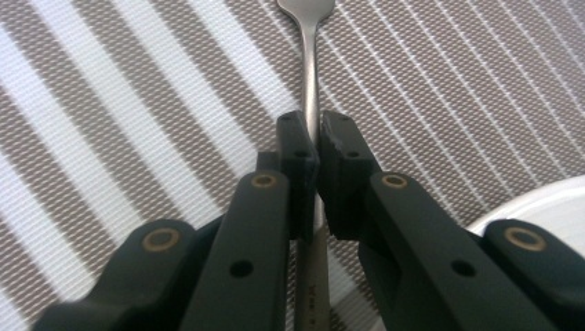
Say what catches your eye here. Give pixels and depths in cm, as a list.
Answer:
- metal fork (311, 62): 11.3 cm
- brown-and-white striped placemat (140, 104): 10.6 cm

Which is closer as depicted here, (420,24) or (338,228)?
(338,228)

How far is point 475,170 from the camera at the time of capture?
0.396 feet

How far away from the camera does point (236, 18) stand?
11.3 cm

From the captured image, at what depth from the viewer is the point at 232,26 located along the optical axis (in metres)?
0.113

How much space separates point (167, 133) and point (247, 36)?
47mm

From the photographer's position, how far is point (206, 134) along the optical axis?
10.7cm

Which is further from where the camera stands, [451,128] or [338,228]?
[451,128]

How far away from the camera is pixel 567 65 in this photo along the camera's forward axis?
0.426 ft

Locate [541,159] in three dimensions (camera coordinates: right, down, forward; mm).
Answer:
(105, -3, 126)

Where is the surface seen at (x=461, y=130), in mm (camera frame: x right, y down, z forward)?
(69, -14, 121)

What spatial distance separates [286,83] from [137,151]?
0.059m

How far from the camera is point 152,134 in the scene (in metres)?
0.105

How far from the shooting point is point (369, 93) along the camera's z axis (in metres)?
0.117

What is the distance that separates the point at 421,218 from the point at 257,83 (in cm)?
7.5

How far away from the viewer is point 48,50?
104 mm

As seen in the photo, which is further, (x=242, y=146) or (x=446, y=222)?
(x=242, y=146)

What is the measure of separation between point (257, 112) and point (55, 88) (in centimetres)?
7.0
